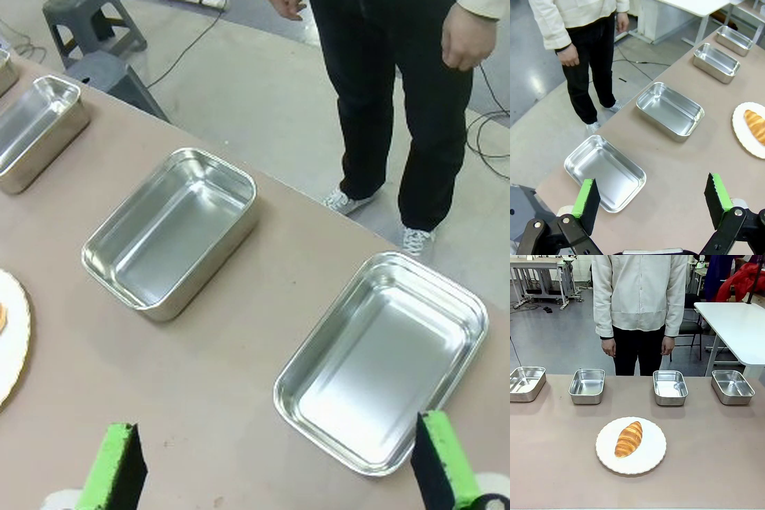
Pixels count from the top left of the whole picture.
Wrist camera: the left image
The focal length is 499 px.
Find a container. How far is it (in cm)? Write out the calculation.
Pixel: (383, 362)
Edges: (320, 319), (443, 403)
Apparent size = sqrt((443 - 320)**2 + (403 - 319)**2) = 149 px
True size ~ 13.3 cm
Distance from the camera = focal length * true size / apparent size = 499 * 13.3 / 149 = 44.5 cm
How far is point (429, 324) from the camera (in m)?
0.467
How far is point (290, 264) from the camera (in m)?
0.524
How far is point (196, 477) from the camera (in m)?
0.450
